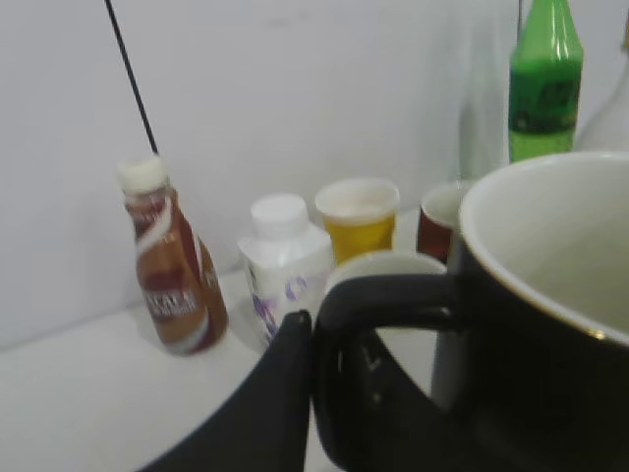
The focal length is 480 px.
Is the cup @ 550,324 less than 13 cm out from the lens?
yes
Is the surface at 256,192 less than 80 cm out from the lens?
yes
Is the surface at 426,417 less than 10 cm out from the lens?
yes
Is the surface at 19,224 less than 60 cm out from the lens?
yes
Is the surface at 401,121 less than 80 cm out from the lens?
yes
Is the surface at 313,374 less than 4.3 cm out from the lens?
no
